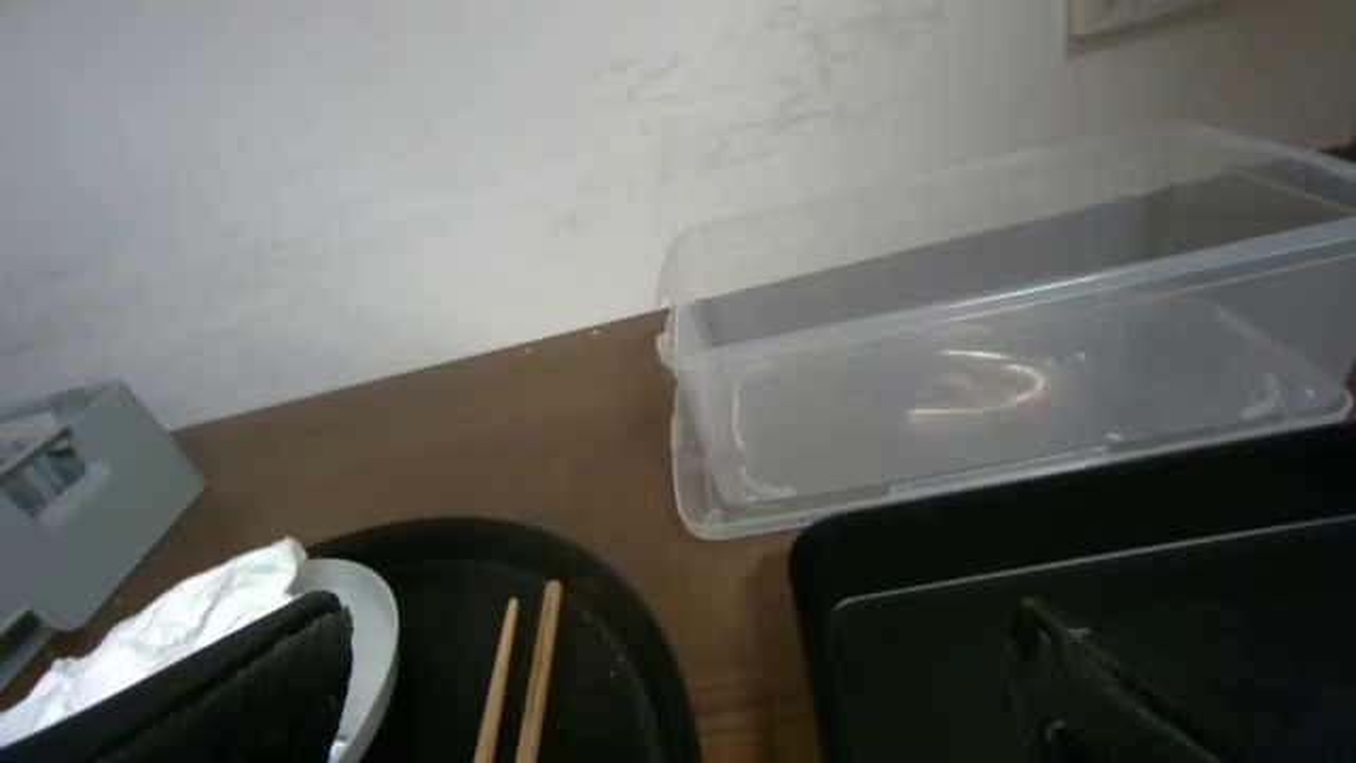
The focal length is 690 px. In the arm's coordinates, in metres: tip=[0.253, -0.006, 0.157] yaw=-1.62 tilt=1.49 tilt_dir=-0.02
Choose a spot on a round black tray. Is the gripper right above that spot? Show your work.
Round black tray: at (458, 562)
Going straight down, the gripper lands: below the image
Offset right in the image ≈ -0.167 m
Offset up in the image ≈ 0.214 m
Image right, in the arm's axes = (cos(yaw), sin(yaw)) = (cos(-1.62), sin(-1.62)) = (-0.049, -0.999)
Image up, in the arm's axes = (-sin(yaw), cos(yaw)) = (0.999, -0.049)
Move = offset right × image right + offset up × image up = -0.167 × (-0.049, -0.999) + 0.214 × (0.999, -0.049) = (0.222, 0.156) m
Goal = tip + move = (0.253, -0.006) + (0.222, 0.156) = (0.475, 0.150) m
Length of the move = √(0.222² + 0.156²) = 0.271 m
Lined up (within 0.02 m)? 0.271 ≥ 0.02, so no
